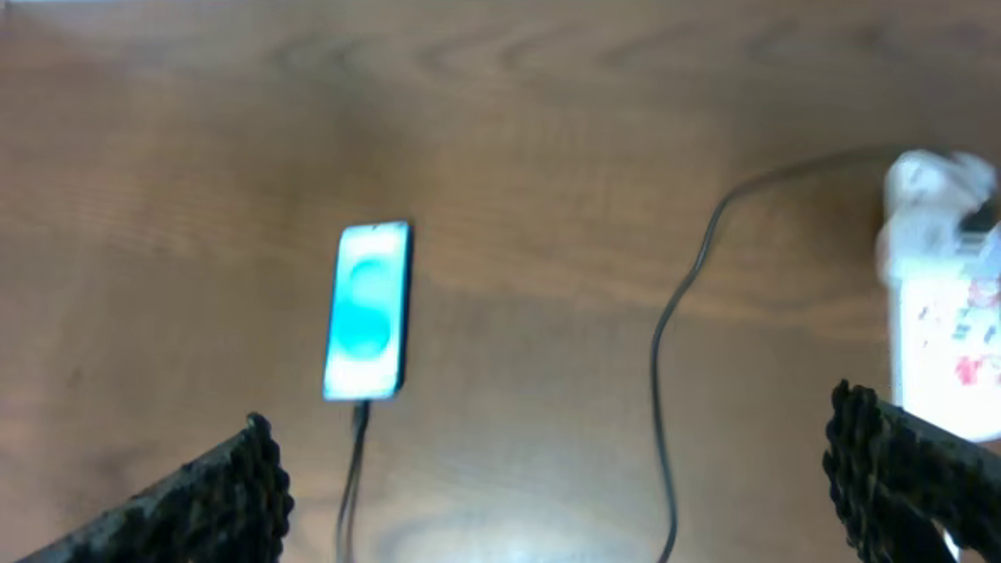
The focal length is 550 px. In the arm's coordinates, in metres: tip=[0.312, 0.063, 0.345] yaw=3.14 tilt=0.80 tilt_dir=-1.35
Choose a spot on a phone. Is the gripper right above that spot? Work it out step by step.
Phone: pixel (367, 326)
Spot straight below the gripper: (642, 459)
Error right in the image ≈ -0.237 m
Error up in the image ≈ 0.112 m
Image right, in the arm's axes = (cos(yaw), sin(yaw)) = (cos(3.14), sin(3.14)) = (-1.000, 0.002)
Image up, in the arm's axes = (-sin(yaw), cos(yaw)) = (-0.002, -1.000)
Move = error right · image right + error up · image up = -0.237 · (-1.000, 0.002) + 0.112 · (-0.002, -1.000) = (0.237, -0.112) m
Target = tip + move = (0.312, 0.063) + (0.237, -0.112) = (0.549, -0.049) m
Distance to move = √(0.237² + (-0.112)²) = 0.262 m
Lined up (within 0.02 m)? 0.262 ≥ 0.02, so no
